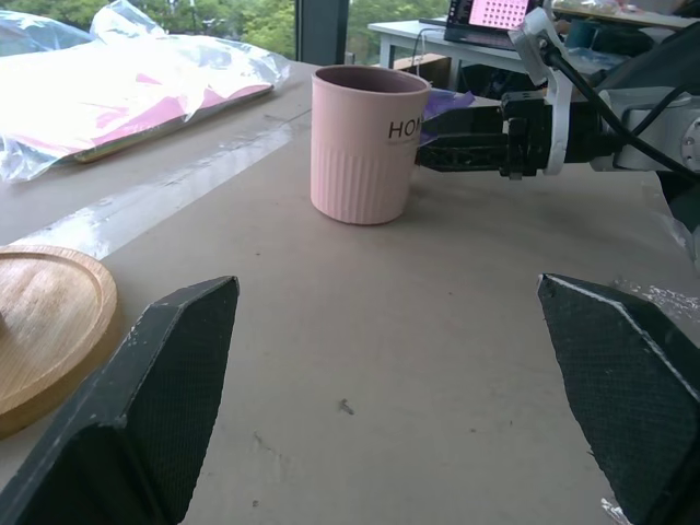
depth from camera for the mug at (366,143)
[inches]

11.2 in

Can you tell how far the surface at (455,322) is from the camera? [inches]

9.6 in

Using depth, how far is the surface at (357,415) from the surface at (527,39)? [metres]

0.252 m

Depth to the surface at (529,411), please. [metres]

0.199 m

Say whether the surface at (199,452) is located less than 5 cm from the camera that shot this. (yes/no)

no

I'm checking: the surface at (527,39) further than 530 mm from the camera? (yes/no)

no

